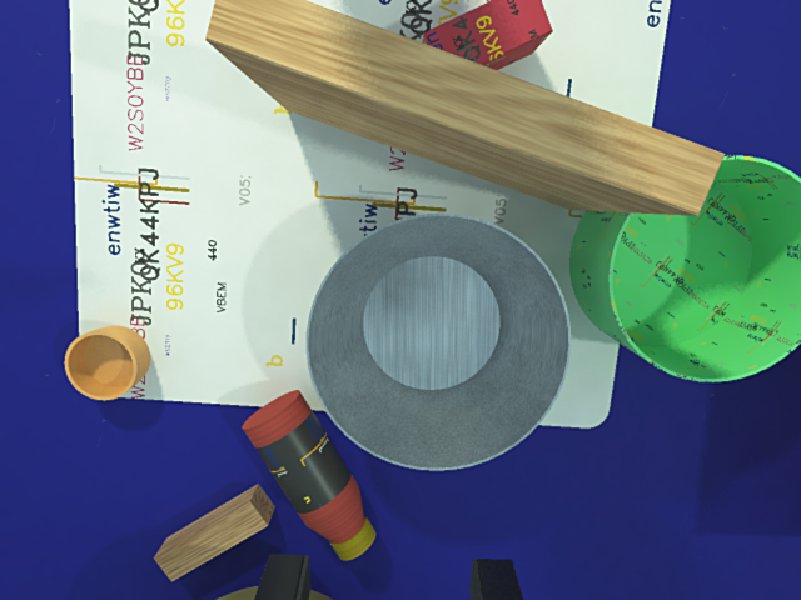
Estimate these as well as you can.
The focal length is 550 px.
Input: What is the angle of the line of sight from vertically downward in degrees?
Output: 10
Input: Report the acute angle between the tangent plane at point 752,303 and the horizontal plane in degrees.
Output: 89
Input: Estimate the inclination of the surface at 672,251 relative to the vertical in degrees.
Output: 90
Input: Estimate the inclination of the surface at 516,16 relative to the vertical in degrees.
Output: 90
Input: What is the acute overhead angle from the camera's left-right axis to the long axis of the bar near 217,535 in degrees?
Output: 32
